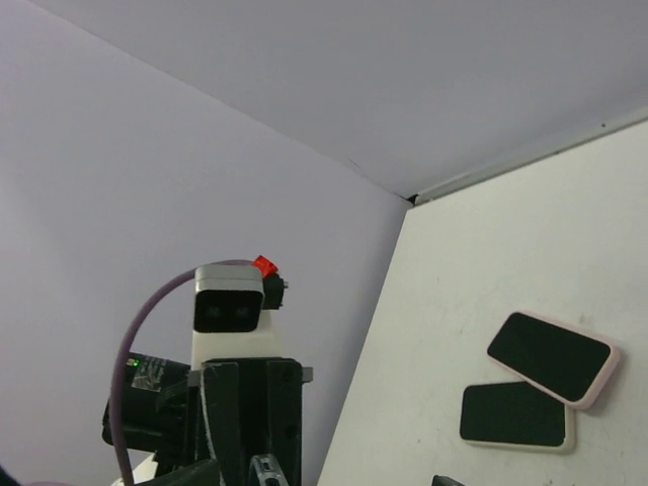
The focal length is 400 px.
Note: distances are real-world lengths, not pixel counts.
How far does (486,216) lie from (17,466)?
2.536 ft

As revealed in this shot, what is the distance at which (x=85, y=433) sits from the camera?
2.053ft

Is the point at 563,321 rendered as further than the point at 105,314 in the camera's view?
No

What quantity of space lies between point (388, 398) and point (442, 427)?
12.3cm

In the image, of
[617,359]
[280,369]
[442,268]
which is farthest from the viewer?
[442,268]

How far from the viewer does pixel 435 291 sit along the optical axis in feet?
1.945

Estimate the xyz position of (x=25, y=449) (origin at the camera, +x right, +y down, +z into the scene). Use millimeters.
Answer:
(-447, 313, 595)

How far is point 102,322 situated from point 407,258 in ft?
1.693

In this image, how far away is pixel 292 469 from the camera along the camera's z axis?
0.189 metres

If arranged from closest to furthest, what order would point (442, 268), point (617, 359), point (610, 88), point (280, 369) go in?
point (280, 369)
point (617, 359)
point (610, 88)
point (442, 268)

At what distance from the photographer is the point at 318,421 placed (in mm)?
731

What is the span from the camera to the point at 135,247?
677 millimetres

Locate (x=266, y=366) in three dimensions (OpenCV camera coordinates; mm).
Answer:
(-28, 64, 204)

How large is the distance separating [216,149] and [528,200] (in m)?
0.527

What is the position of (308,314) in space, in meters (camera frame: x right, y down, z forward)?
(-0.026, 0.137, 0.755)

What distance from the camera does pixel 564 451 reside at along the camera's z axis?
1.214 feet

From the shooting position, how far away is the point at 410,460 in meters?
0.541

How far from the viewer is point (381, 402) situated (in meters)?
0.631

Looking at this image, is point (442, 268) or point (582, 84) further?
point (442, 268)

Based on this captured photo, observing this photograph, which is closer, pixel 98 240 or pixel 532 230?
pixel 532 230

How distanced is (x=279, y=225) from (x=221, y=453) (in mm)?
586

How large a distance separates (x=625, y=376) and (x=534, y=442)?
10.8cm

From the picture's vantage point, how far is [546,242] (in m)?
0.453
